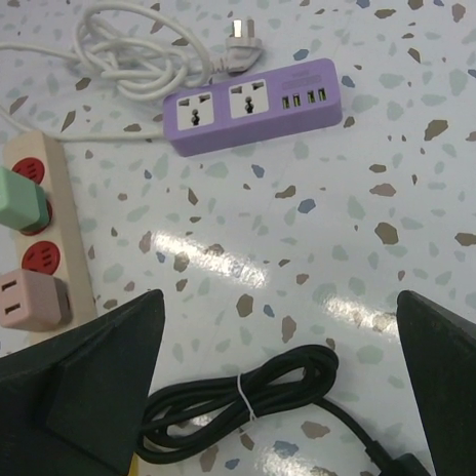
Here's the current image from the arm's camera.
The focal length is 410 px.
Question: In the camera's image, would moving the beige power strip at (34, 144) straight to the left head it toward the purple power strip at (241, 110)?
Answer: no

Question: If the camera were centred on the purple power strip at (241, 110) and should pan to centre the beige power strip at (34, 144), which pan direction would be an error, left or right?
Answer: right

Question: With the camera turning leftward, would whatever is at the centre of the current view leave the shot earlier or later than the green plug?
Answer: earlier

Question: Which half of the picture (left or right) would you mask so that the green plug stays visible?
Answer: right

